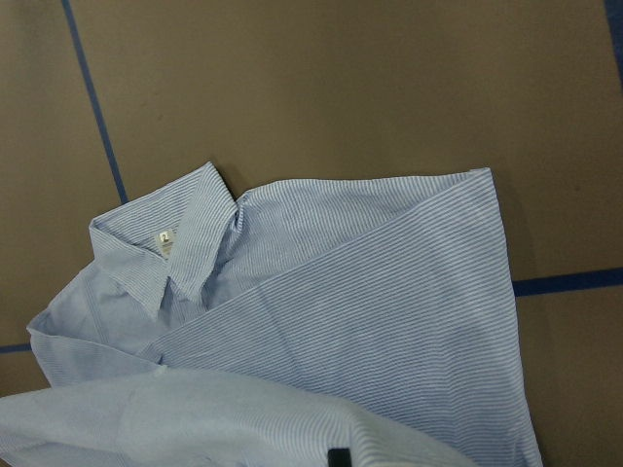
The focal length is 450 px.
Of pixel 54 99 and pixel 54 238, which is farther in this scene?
pixel 54 238

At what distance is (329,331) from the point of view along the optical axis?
0.334 metres

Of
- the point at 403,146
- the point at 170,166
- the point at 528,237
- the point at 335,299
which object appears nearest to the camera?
the point at 528,237

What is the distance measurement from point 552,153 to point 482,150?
0.037 m

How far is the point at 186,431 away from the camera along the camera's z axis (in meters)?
0.277

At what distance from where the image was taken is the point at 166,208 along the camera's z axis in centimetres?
39.6

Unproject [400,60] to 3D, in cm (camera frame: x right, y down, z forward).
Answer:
(5.4, -10.5, 27.6)

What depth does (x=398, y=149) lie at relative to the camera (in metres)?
0.288

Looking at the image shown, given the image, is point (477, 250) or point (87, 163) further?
point (87, 163)

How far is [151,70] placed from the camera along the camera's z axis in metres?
0.378

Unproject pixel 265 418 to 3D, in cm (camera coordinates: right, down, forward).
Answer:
(-2.6, 10.1, 24.2)

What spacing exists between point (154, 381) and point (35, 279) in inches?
11.78

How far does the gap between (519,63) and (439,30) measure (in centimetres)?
4.9

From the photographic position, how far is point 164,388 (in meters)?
0.311

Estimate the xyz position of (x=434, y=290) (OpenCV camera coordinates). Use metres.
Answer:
(0.078, 0.037, 0.289)

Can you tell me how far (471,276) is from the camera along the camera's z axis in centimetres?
27.4

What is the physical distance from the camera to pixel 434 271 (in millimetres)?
286

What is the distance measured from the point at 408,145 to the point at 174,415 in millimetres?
227

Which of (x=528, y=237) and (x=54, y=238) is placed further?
(x=54, y=238)

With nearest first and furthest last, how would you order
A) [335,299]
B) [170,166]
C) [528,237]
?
[528,237]
[335,299]
[170,166]

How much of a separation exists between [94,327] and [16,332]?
178 millimetres

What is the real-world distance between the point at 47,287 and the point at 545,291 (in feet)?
1.679

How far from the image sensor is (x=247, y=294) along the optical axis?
0.367 meters
